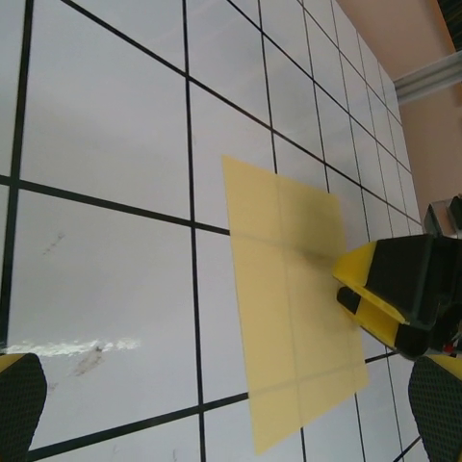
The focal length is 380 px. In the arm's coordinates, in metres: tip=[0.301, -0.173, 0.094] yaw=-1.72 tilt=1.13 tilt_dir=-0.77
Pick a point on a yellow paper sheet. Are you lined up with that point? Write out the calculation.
Yellow paper sheet: pixel (305, 366)
Where the gripper would land, going straight down: (53, 373)
Error right in the picture ~ 0.196 m
Error up in the picture ~ 0.007 m
Picture right, in the arm's axes = (cos(yaw), sin(yaw)) = (cos(-1.72), sin(-1.72)) = (-0.149, -0.989)
Picture up, in the arm's axes = (-sin(yaw), cos(yaw)) = (0.989, -0.149)
Move = error right * picture right + error up * picture up = 0.196 * (-0.149, -0.989) + 0.007 * (0.989, -0.149) = (-0.022, -0.195) m
New position = tip + move = (0.301, -0.173) + (-0.022, -0.195) = (0.279, -0.368) m
Distance to move = sqrt((-0.022)**2 + (-0.195)**2) = 0.196 m
Lined up (within 0.02 m)? 0.196 >= 0.02, so no
